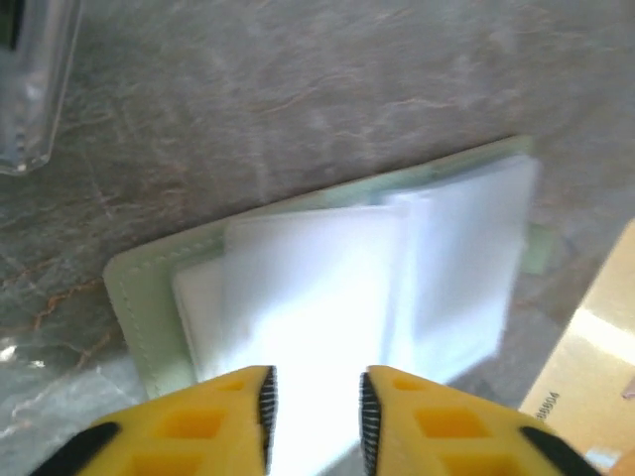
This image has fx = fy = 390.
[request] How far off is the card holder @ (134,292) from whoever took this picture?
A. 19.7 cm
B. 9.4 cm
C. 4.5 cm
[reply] B
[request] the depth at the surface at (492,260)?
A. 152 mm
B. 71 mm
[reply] A
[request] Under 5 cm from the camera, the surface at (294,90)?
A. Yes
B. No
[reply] B
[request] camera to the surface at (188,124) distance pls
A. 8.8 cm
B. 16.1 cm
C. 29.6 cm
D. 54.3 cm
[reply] A
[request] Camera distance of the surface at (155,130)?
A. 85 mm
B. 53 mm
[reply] A
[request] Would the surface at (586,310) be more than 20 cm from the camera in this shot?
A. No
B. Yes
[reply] A
